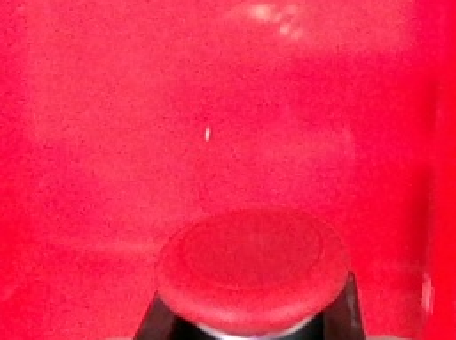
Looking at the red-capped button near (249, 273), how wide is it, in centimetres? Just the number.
3.8
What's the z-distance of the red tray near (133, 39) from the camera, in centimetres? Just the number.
31.0
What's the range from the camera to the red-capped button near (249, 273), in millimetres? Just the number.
137
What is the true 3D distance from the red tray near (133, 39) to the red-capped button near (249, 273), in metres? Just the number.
0.193
